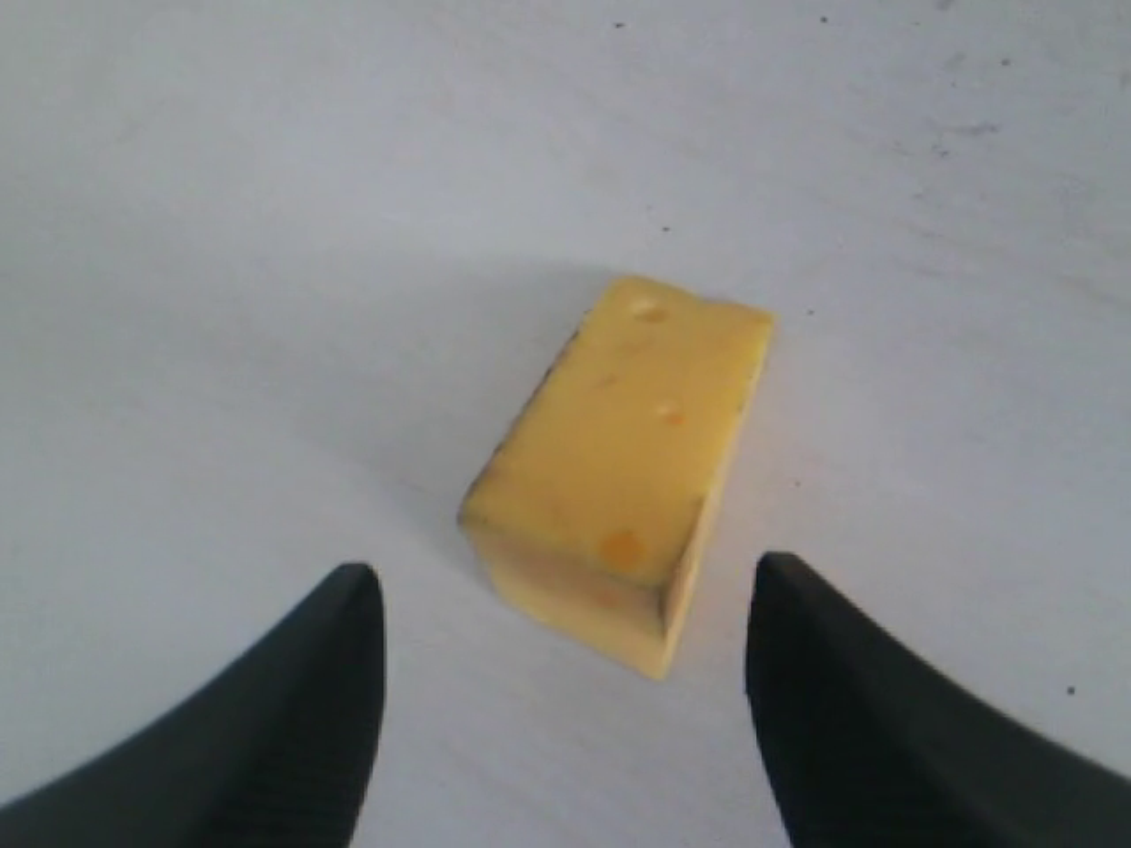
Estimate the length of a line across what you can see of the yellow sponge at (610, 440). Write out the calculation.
True size ≈ 6.6 cm
Edges: (553, 628), (660, 282)
Size in the image = √((660 − 553)² + (628 − 282)²) = 362 px
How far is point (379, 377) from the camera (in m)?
0.185
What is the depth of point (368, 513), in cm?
17.9
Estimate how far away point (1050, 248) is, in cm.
15.6
